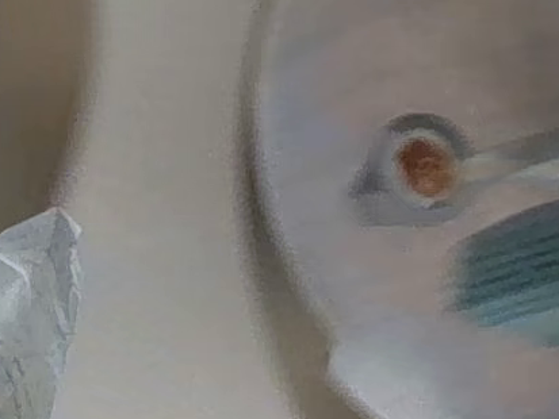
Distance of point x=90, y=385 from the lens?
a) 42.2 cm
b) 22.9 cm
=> b
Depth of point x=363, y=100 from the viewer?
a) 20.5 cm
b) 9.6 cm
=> a
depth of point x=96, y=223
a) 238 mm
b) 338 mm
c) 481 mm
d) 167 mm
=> a
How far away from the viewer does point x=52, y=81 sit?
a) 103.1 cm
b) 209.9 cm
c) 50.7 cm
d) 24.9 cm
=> d
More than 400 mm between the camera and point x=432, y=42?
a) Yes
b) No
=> b
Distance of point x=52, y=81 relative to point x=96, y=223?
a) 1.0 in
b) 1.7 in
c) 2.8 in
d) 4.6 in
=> b
